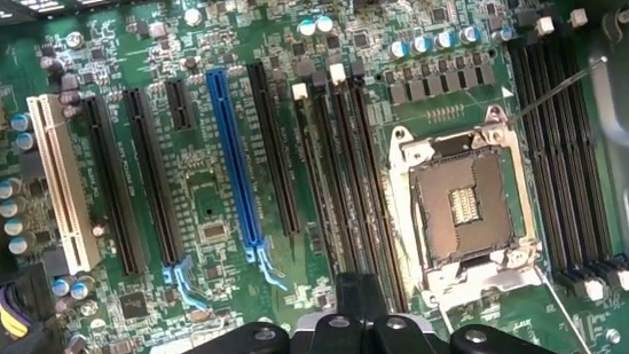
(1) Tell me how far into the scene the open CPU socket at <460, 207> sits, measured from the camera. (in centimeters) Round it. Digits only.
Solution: 25
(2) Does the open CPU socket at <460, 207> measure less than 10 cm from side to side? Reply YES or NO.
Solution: YES
